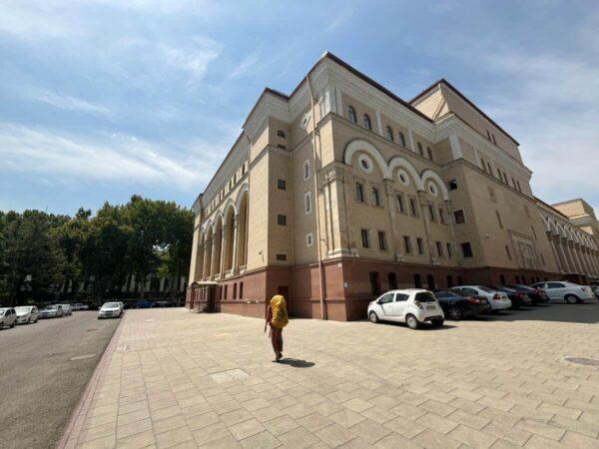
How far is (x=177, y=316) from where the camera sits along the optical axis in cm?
2517

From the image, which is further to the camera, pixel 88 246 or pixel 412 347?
pixel 88 246

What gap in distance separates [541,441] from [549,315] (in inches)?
586

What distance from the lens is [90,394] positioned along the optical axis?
17.1 ft

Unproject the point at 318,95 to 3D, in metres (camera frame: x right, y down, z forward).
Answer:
(1.58, -10.50, 21.14)

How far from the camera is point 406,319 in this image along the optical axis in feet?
38.6

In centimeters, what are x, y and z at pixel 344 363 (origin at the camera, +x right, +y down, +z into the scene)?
(115, 351, 656)

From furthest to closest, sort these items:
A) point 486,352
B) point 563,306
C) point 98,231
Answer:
point 98,231, point 563,306, point 486,352

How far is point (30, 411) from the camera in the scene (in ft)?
15.4

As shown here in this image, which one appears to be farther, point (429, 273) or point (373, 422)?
point (429, 273)

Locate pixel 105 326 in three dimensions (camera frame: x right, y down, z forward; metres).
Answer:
(-14.26, 7.51, 19.11)

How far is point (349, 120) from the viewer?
21.0 meters

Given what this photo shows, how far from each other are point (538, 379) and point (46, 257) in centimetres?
5660

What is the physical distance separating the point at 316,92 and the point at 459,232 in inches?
738

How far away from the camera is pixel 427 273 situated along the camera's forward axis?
2058cm

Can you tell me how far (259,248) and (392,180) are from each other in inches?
498

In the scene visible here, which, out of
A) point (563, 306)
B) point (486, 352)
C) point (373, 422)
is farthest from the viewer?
point (563, 306)

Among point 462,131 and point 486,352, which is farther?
point 462,131

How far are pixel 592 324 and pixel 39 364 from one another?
66.0 ft

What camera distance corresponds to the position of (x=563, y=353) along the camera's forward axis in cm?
664

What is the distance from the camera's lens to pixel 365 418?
377 centimetres

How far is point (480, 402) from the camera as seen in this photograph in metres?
4.12

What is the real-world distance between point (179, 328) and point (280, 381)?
12241 mm
